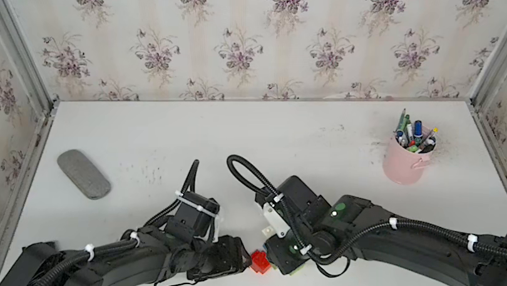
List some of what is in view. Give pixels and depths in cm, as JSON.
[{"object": "grey oval eraser", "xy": [72, 162], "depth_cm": 104.9}, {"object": "pink pen cup", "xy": [407, 155], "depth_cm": 98.1}]
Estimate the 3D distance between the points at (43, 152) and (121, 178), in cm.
21.5
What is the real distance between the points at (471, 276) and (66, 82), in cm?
106.0
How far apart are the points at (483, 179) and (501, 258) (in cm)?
64.5
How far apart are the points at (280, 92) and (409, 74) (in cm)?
34.6
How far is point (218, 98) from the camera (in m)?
1.25
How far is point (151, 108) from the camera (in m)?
1.22
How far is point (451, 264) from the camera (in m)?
0.50
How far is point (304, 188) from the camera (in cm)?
69.7
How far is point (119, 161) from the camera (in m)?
1.09
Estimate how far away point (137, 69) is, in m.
1.17
